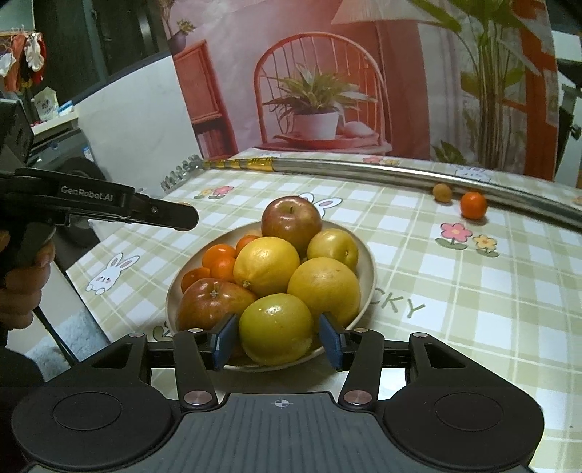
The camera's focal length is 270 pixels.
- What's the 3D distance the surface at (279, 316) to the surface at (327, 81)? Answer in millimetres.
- 798 millimetres
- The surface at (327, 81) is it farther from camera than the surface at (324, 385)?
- yes
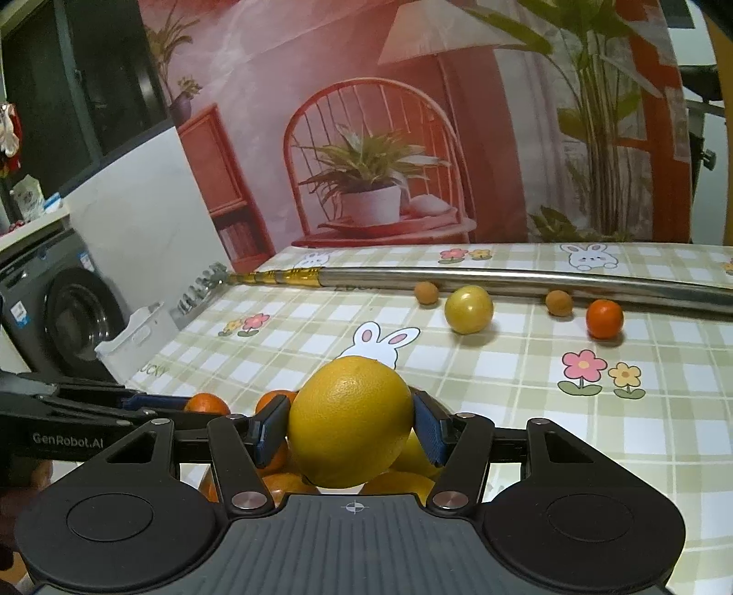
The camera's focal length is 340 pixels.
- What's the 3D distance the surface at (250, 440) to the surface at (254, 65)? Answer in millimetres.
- 918 millimetres
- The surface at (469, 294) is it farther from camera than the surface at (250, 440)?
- yes
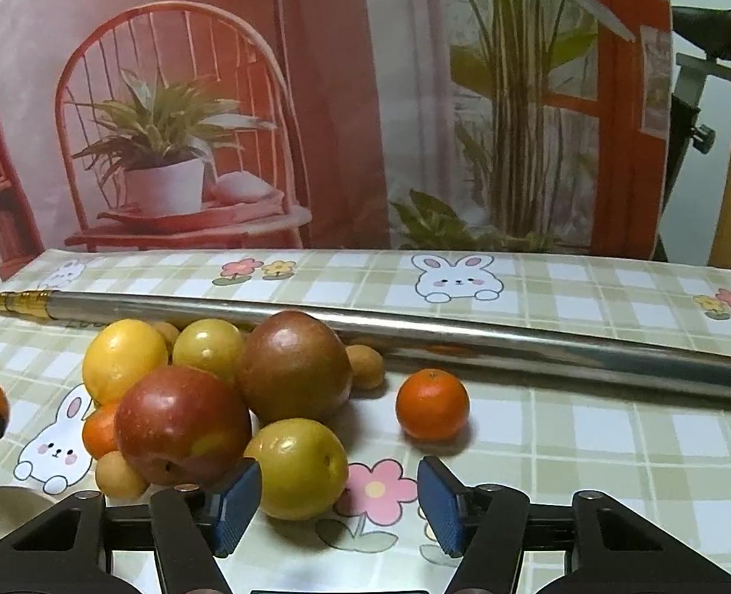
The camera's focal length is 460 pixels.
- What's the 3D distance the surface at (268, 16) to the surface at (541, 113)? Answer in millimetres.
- 393 millimetres
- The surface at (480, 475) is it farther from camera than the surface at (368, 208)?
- no
